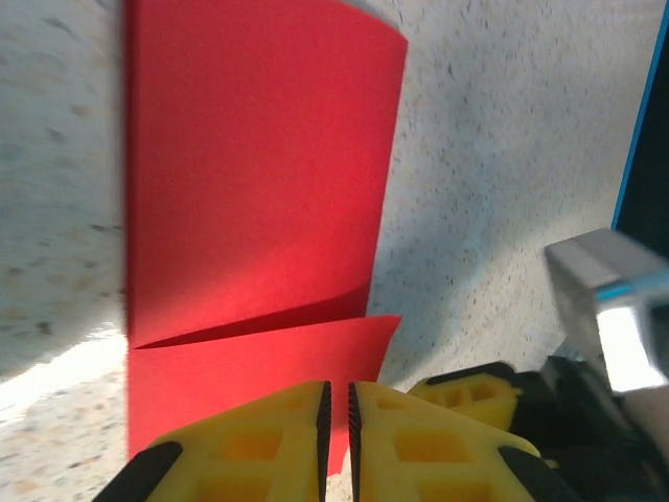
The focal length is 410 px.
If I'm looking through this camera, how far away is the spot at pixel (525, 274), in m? 0.316 metres
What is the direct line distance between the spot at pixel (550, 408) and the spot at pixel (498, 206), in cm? 12.7 centimetres
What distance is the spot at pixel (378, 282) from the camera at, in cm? 18.0 centimetres
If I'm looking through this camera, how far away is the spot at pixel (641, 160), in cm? 49.1 centimetres
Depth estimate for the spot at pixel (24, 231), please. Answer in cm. 8.5 centimetres
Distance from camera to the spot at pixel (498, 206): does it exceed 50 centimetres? No
